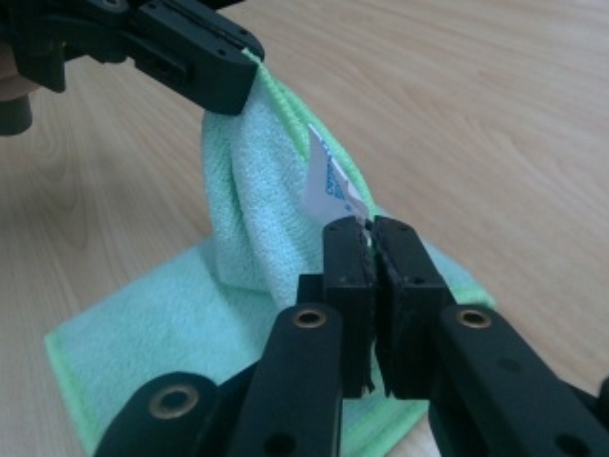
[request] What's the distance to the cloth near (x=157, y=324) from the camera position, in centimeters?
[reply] Approximately 18.0 centimeters.
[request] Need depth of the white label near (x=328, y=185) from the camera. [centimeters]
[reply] Roughly 10.1 centimeters from the viewpoint.
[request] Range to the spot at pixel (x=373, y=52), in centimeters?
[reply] 35.1 centimeters, roughly.
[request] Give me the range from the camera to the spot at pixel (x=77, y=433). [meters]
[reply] It's about 0.158 meters away.
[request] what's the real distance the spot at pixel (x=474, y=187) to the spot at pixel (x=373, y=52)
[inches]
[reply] Looks like 7.5 inches.
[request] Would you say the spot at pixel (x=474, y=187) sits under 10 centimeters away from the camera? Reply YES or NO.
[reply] NO
